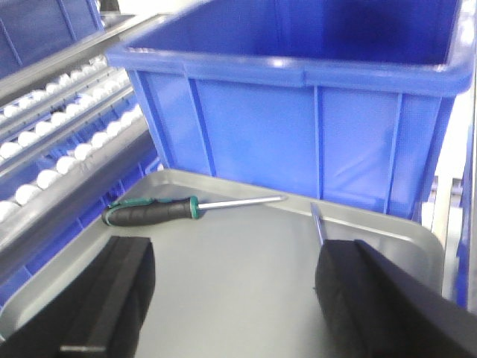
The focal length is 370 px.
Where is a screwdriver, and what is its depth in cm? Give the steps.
Pixel: (139, 212)
Opposite edges: (193, 196), (194, 218)
Size in the image = sqrt((194 - 193)^2 + (218 - 196)^2) = 22 px
Actual size ≈ 2.5 cm
Distance = focal length * actual size / size in the image = 370 * 2.5 / 22 = 42.0 cm
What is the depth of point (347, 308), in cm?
8.6
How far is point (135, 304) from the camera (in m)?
0.093
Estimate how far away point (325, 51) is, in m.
0.749
